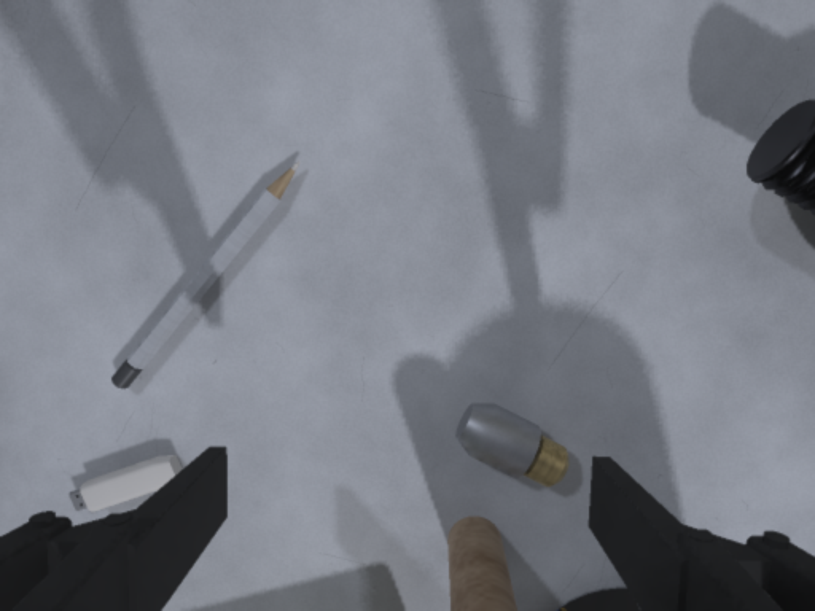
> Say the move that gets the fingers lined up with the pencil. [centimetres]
7.3 cm to the left / 5.8 cm up
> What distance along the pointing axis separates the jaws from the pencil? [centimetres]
Approximately 4.0 cm
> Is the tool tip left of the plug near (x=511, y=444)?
Yes
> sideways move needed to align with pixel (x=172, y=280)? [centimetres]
8.7 cm to the left
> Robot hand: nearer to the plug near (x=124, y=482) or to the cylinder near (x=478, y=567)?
The cylinder
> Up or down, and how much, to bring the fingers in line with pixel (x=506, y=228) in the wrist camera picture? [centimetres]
7.7 cm up
